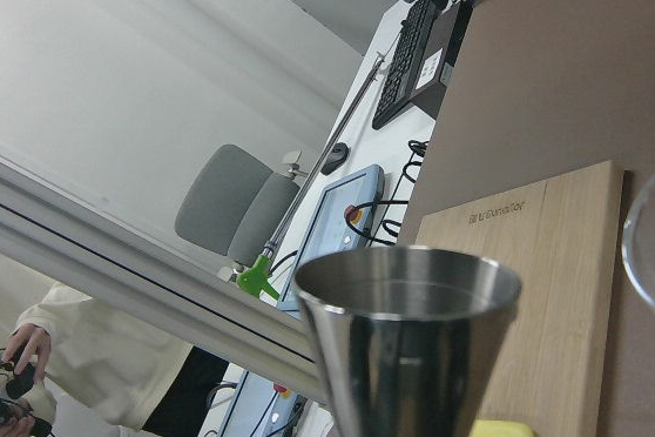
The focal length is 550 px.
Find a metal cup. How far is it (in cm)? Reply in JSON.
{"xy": [390, 342], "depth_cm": 17.4}
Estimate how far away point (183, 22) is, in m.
2.44
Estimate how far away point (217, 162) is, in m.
2.28
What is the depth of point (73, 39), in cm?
248.9
